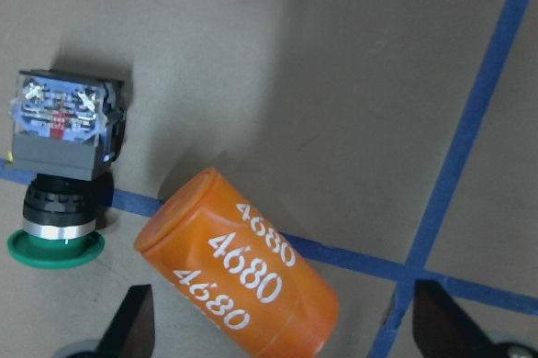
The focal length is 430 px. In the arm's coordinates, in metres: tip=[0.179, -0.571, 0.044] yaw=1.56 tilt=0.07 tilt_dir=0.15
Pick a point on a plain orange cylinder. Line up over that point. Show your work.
Plain orange cylinder: at (208, 240)
Spot straight below the gripper: (278, 285)
Gap right in the image: about -0.026 m
Gap up in the image: about 0.022 m
Image right, in the arm's axes = (cos(yaw), sin(yaw)) = (cos(1.56), sin(1.56)) = (0.011, 1.000)
Image up, in the arm's axes = (-sin(yaw), cos(yaw)) = (-1.000, 0.011)
Move = gap right * image right + gap up * image up = -0.026 * (0.011, 1.000) + 0.022 * (-1.000, 0.011) = (-0.022, -0.026) m
Goal = tip + move = (0.179, -0.571) + (-0.022, -0.026) = (0.157, -0.597) m
Distance to move = sqrt((-0.022)^2 + (-0.026)^2) = 0.034 m
Lined up already (within 0.02 m)? 0.034 >= 0.02, so no
